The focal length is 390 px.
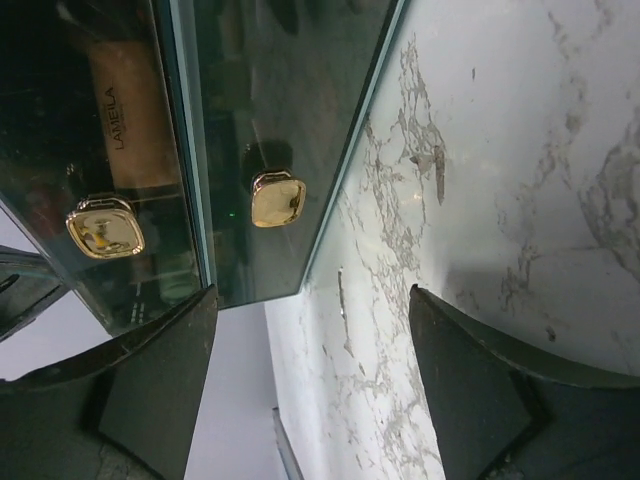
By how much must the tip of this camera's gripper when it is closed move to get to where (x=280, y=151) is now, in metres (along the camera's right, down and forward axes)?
(-0.016, -0.063, 0.034)

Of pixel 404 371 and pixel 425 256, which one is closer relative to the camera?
pixel 425 256

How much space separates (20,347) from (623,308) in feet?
2.307

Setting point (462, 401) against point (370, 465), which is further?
point (370, 465)

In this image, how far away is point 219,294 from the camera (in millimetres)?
296

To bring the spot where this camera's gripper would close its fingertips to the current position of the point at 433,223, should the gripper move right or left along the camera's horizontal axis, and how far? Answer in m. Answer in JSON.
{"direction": "right", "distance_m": 0.046}

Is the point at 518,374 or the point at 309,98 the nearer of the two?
the point at 518,374

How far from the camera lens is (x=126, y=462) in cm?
7.8

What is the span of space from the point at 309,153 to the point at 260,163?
0.081ft

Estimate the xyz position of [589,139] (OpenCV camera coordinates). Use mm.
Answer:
(62, -23, 88)

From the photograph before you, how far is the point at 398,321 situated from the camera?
7.56 inches

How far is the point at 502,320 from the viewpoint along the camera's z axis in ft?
0.407

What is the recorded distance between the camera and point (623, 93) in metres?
0.080

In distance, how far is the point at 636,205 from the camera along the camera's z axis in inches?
3.20

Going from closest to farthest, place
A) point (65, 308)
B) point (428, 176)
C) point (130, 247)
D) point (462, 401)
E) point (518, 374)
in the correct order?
point (518, 374) < point (462, 401) < point (428, 176) < point (130, 247) < point (65, 308)

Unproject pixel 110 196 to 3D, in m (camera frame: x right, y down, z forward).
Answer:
(-0.092, -0.020, 0.172)

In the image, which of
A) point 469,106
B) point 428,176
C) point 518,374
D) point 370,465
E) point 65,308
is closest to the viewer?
point 518,374

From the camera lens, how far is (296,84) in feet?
0.502

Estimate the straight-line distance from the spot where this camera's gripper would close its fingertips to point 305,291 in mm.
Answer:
207

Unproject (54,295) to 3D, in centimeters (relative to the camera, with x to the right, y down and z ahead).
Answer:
(-16.5, 3.4, 24.3)

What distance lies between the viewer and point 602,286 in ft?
0.299

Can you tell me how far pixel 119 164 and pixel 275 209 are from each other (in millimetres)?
74

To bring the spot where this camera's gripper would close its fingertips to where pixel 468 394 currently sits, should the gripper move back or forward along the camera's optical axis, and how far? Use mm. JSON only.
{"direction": "back", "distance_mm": 57}

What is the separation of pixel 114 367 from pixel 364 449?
241mm

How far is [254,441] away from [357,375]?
58.0 cm

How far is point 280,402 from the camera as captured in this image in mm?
633

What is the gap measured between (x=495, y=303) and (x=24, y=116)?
0.169 m
